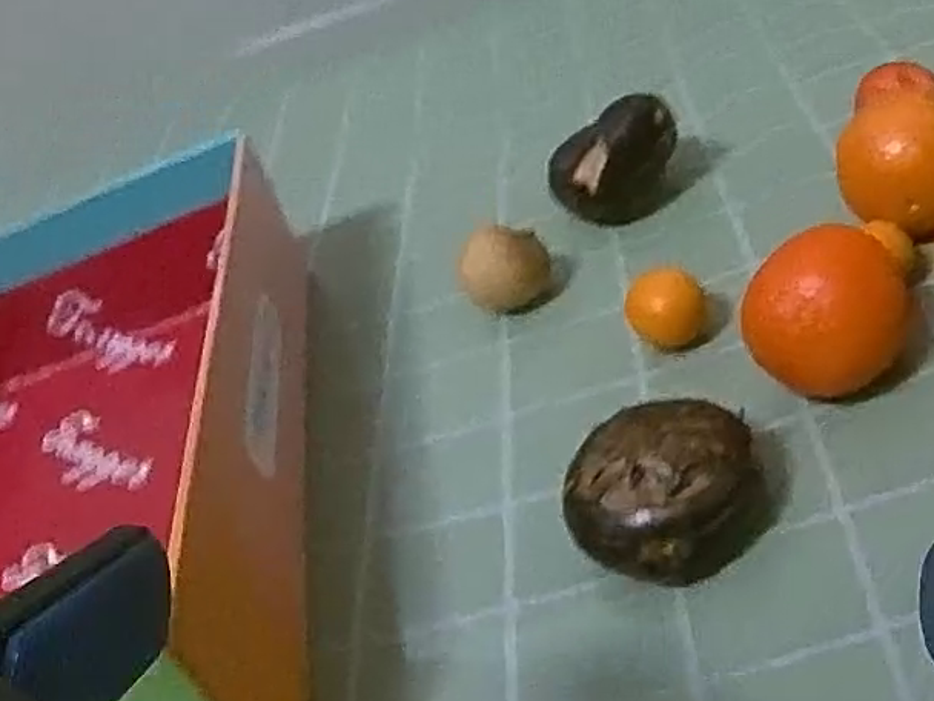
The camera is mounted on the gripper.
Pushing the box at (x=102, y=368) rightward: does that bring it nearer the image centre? yes
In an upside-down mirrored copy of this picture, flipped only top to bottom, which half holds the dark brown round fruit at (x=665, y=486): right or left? right
